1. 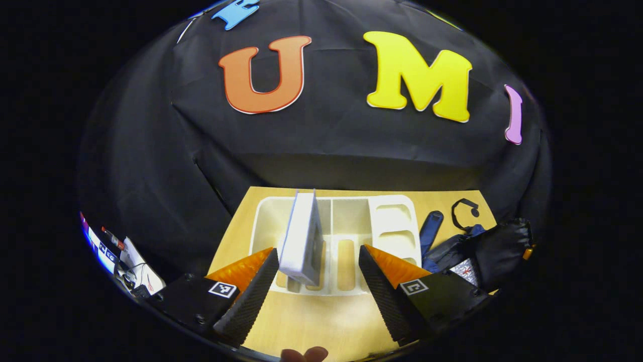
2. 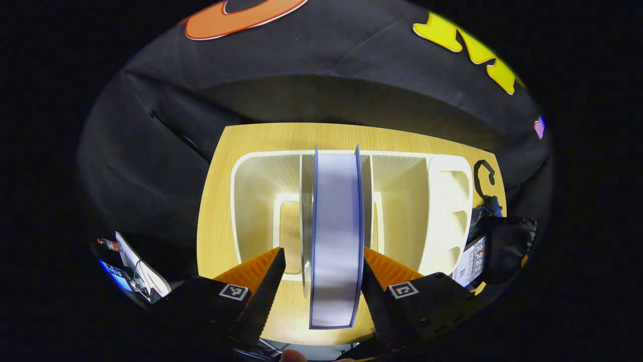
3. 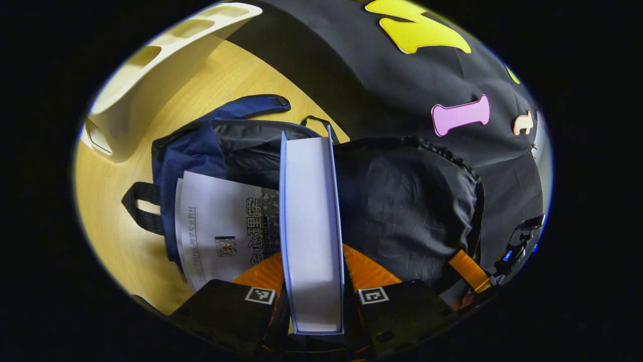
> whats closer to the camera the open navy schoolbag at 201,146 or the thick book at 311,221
The thick book is closer.
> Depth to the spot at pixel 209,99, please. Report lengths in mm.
It's roughly 188 mm from the lens.
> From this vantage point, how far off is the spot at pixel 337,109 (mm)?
Roughly 488 mm.
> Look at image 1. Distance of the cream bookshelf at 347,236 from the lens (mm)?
Roughly 437 mm.
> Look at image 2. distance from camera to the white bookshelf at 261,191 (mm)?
Roughly 259 mm from the viewpoint.
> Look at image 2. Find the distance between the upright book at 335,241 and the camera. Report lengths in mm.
I'd estimate 114 mm.
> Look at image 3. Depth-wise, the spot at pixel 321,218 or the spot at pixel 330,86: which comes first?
The spot at pixel 321,218 is nearer.
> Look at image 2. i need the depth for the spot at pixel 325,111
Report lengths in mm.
It's 357 mm away.
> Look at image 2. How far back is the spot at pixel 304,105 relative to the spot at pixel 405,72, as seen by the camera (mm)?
The gap is 126 mm.
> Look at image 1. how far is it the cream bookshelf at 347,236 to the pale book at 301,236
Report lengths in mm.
Around 259 mm.
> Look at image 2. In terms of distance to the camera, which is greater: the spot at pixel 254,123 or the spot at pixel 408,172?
Looks like the spot at pixel 254,123.
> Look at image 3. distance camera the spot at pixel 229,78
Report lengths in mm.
It's roughly 219 mm from the lens.
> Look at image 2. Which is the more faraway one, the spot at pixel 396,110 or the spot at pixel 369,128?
Looks like the spot at pixel 369,128.
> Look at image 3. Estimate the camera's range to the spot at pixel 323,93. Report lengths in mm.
That's 430 mm.
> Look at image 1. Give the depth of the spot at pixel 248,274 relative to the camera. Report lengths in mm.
It's 87 mm away.
